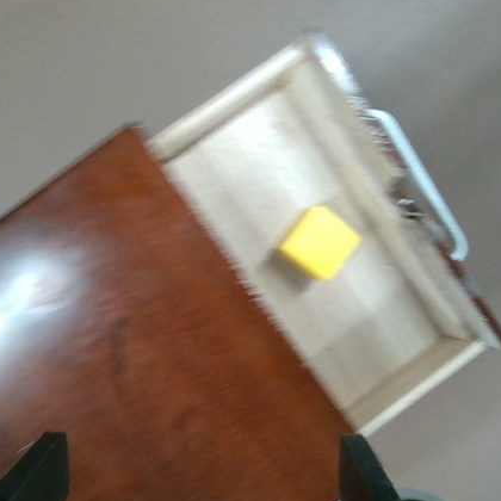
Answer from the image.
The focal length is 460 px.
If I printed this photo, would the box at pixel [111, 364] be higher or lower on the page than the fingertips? Higher.
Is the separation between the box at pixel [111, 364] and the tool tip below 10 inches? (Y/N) Y.
